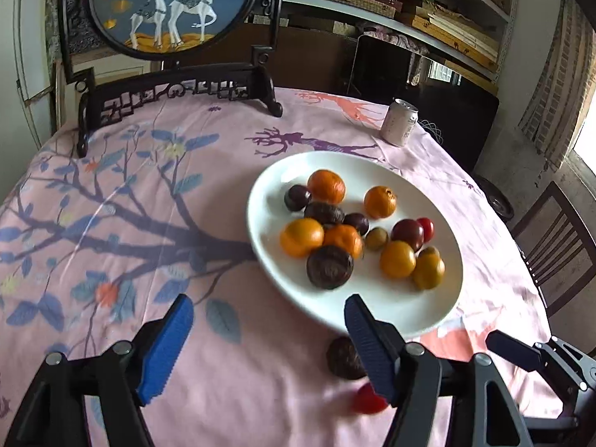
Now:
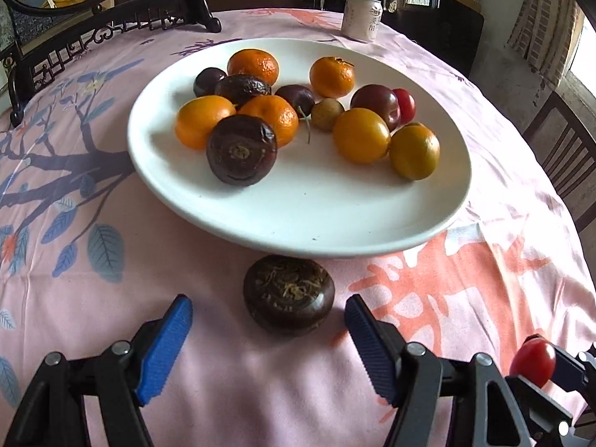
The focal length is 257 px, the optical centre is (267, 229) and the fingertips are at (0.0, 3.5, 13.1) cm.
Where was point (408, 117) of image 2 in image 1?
[428, 239]
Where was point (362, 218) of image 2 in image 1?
[392, 315]
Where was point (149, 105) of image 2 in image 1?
[255, 207]
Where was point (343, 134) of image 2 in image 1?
[387, 259]
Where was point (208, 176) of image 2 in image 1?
[304, 279]
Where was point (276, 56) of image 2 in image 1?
[343, 178]
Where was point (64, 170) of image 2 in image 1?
[165, 238]
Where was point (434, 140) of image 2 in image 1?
[441, 264]
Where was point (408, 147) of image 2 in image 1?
[425, 269]
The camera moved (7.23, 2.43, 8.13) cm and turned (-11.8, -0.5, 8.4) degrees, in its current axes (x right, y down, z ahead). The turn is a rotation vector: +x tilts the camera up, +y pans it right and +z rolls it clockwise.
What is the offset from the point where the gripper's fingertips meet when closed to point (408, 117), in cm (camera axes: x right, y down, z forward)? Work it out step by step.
Same point in image 1: (428, 239)
Lens distortion: too large to triangulate
Estimated depth ≈ 17.7 cm
Right of the camera ≈ 11.8 cm
Down from the camera ≈ -9.4 cm
From the fingertips = (right, down, depth) - fingertips = (11.8, -9.4, 17.7) - (0.0, 3.5, 13.1) = (11.8, -12.9, 4.6) cm
Is that point where the fingertips would close? no
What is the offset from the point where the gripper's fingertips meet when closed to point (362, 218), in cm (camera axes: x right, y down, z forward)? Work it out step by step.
Same point in image 1: (392, 315)
Lens distortion: too large to triangulate
Estimated depth ≈ 14.0 cm
Right of the camera ≈ 5.4 cm
Down from the camera ≈ -0.6 cm
From the fingertips = (right, down, depth) - fingertips = (5.4, -0.6, 14.0) - (0.0, 3.5, 13.1) = (5.4, -4.1, 0.9) cm
Is that point where the fingertips would close? no
